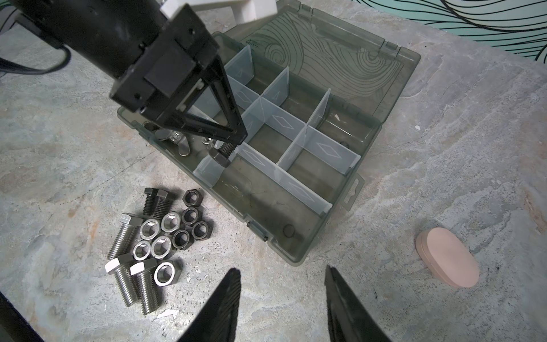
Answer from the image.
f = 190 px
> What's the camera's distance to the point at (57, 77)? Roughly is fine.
Approx. 35 cm.
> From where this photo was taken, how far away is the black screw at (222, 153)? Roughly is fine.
Approx. 19 cm.
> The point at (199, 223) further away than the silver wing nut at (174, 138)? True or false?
False.
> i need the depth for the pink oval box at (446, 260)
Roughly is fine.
Approx. 21 cm.
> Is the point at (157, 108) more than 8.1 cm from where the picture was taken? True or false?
True.
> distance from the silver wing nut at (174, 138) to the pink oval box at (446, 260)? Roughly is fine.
Approx. 36 cm.
